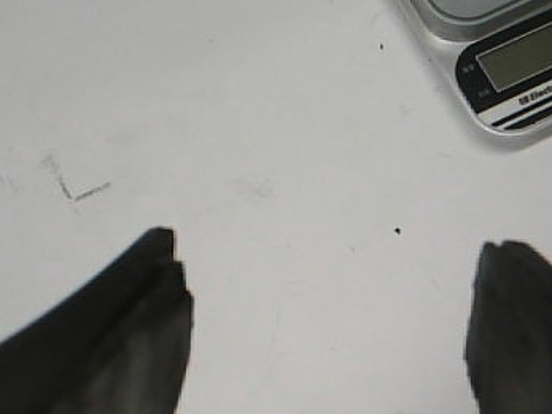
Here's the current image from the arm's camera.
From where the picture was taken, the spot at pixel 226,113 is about 38.3 centimeters away.
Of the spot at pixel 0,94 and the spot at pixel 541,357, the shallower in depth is the spot at pixel 541,357.
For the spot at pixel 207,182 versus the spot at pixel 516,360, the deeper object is the spot at pixel 207,182.
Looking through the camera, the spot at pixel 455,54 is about 35.9 centimeters away.
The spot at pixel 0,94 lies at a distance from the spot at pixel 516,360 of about 34.5 centimeters.
